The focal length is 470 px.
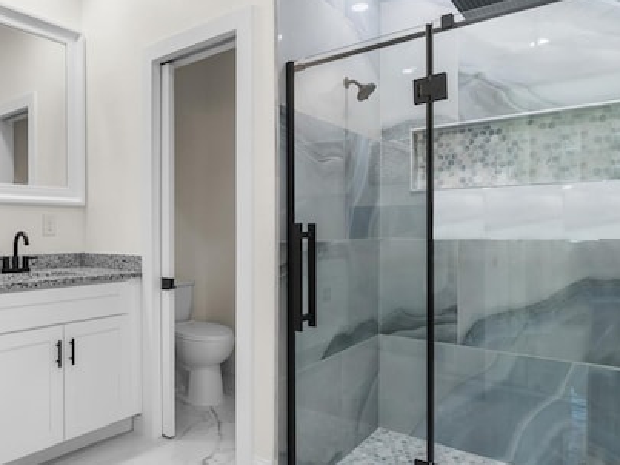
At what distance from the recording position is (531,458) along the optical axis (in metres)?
2.07

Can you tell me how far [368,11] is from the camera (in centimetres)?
271

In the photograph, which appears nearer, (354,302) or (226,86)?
(354,302)

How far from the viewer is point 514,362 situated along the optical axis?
7.16 ft

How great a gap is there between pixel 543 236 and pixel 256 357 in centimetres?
137

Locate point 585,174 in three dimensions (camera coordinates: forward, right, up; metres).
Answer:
(2.06, 1.12, 0.23)

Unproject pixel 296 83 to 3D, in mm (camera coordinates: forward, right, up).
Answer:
(2017, -65, 624)

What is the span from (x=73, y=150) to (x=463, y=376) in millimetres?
2366

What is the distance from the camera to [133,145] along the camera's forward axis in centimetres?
246

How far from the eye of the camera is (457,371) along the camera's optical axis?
209 cm

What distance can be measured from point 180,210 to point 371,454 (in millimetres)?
2161

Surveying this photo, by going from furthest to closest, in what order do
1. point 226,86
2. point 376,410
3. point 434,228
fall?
point 226,86 > point 376,410 > point 434,228

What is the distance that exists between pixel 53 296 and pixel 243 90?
1.23 metres

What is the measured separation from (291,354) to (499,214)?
1.15 m

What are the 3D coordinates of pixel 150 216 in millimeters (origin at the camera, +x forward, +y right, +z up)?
(2354, -821, 82)

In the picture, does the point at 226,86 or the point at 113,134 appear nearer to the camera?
the point at 113,134

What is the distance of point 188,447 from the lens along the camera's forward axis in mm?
2283

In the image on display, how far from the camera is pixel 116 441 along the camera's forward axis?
7.59 ft

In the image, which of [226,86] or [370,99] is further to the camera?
[226,86]

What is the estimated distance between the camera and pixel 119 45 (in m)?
2.53

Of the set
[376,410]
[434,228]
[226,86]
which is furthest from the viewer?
[226,86]

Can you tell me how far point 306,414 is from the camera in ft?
6.59

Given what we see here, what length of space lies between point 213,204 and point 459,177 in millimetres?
1836
